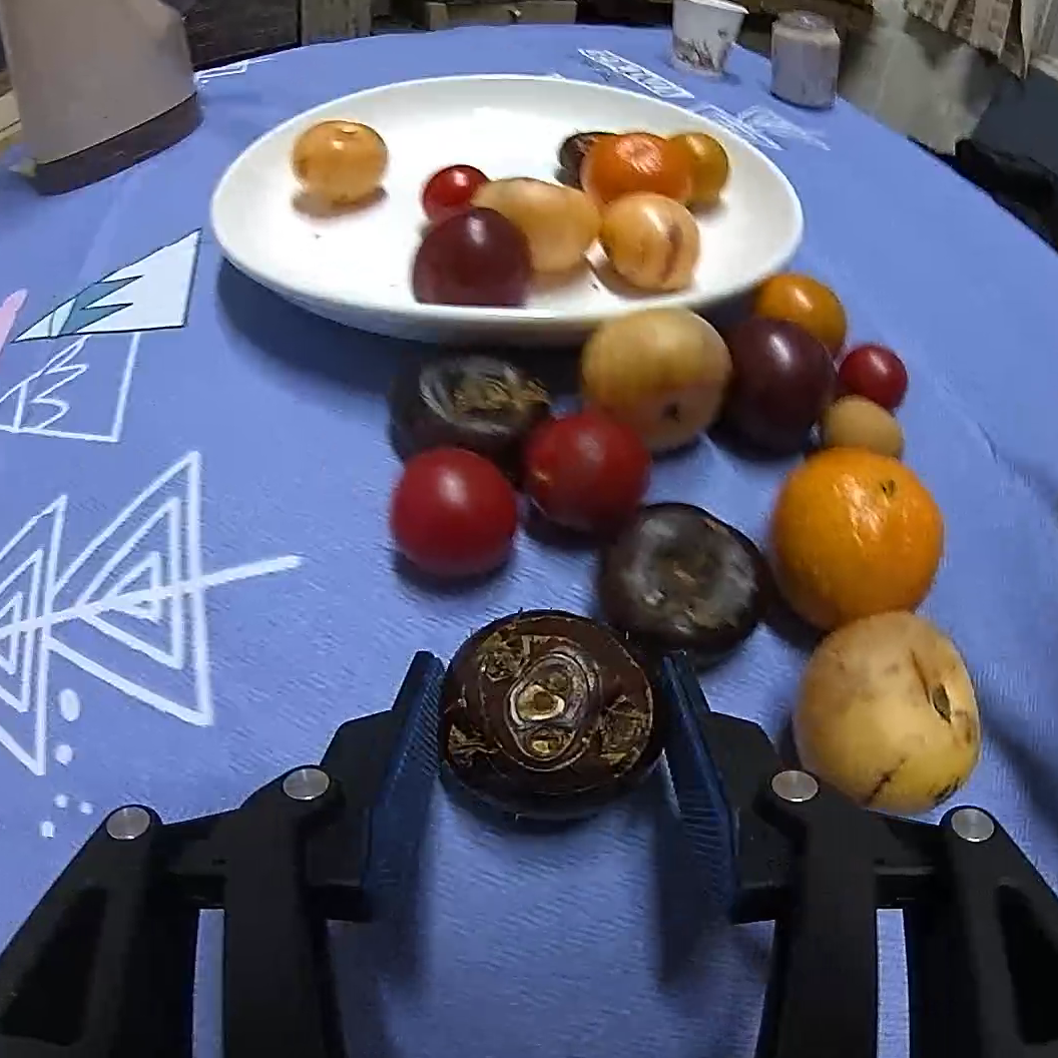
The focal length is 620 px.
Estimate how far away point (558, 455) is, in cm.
14.5
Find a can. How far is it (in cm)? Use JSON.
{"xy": [804, 56], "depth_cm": 41.4}
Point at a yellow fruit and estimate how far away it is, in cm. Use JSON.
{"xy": [887, 712], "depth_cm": 10.3}
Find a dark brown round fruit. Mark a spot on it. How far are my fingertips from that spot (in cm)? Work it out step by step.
Where the fingertips would meet: at (551, 672), depth ≈ 13.1 cm
Dark brown round fruit: at (548, 712), depth ≈ 10.2 cm
Forward = object depth - fingertip depth = 10.2 - 13.1 = -2.9 cm
Right of the fingertips ≈ 0.0 cm
Down from the fingertips ≈ 0.0 cm
Distance = sqrt(forward^2 + right^2 + down^2) = sqrt((-2.9)^2 + 0.0^2 + 0.0^2) = 2.9 cm
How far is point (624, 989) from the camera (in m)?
0.097
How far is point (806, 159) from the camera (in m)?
0.358
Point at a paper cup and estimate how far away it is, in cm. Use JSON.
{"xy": [706, 31], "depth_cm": 43.7}
